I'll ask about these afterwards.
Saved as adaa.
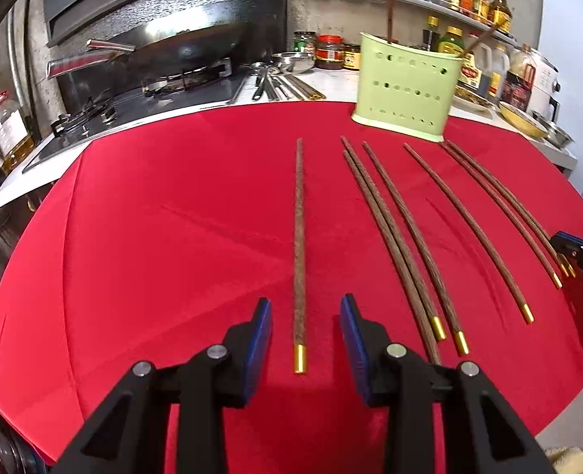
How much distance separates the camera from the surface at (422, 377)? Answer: Measured from the camera, the surface at (422, 377) is 57 mm away.
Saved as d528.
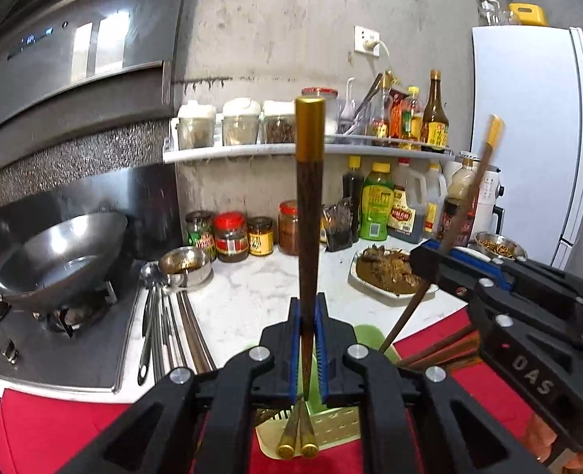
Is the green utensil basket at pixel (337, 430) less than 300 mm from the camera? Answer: yes
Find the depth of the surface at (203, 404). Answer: The distance from the camera to the surface at (203, 404) is 62 mm.
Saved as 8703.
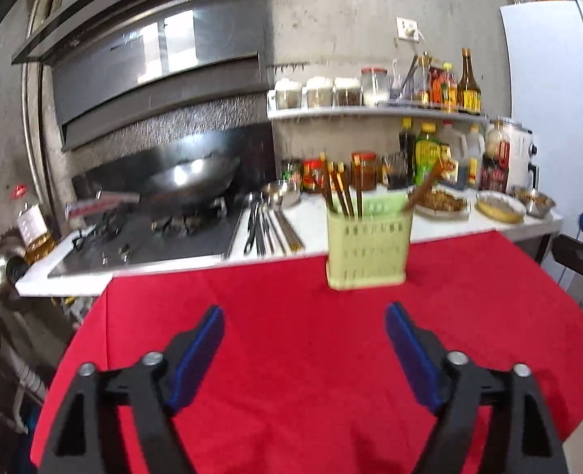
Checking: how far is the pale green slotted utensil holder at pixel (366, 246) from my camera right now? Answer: The camera sees the pale green slotted utensil holder at pixel (366, 246) at a depth of 377 mm.
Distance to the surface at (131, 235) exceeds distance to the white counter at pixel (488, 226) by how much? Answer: How much farther the surface at (131, 235) is than the white counter at pixel (488, 226) from the camera: 169 mm.
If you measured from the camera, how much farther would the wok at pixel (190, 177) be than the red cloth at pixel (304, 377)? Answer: The front-to-back separation from the red cloth at pixel (304, 377) back to the wok at pixel (190, 177) is 495 mm.
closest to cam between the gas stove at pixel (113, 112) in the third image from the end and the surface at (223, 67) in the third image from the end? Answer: Comparing the gas stove at pixel (113, 112) in the third image from the end with the surface at (223, 67) in the third image from the end, the nearer to the camera is the gas stove at pixel (113, 112) in the third image from the end.
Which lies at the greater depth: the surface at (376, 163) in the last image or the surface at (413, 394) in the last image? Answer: For the surface at (376, 163) in the last image versus the surface at (413, 394) in the last image, the deeper object is the surface at (376, 163) in the last image.
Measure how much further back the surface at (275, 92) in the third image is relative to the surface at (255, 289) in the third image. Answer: The depth gap between the surface at (255, 289) in the third image and the farther surface at (275, 92) in the third image is 224 mm.
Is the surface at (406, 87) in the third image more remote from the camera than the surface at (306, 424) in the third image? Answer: yes
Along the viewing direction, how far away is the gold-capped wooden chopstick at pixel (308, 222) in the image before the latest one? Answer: Along the camera's viewing axis, the gold-capped wooden chopstick at pixel (308, 222) in the image before the latest one is 71 mm out.
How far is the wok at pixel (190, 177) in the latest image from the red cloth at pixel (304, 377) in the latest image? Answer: The straight-line distance between the wok at pixel (190, 177) in the latest image and the red cloth at pixel (304, 377) in the latest image is 710 mm.
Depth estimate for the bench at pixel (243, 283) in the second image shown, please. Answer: The distance from the camera to the bench at pixel (243, 283) in the second image shown is 549 mm.
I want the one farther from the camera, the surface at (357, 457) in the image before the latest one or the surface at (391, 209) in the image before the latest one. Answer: In terms of distance to the camera, between the surface at (357, 457) in the image before the latest one and the surface at (391, 209) in the image before the latest one the larger belongs to the surface at (391, 209) in the image before the latest one.
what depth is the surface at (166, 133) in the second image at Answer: Looking through the camera, the surface at (166, 133) in the second image is about 513 mm away.
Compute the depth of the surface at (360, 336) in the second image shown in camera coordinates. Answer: Relative to the camera, the surface at (360, 336) in the second image shown sits at a depth of 244 mm.
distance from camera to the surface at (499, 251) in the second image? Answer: The surface at (499, 251) in the second image lies at roughly 592 mm from the camera.
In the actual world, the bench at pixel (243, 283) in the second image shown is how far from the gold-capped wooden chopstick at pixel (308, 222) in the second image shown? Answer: Between the bench at pixel (243, 283) in the second image shown and the gold-capped wooden chopstick at pixel (308, 222) in the second image shown, the distance is 502 mm.
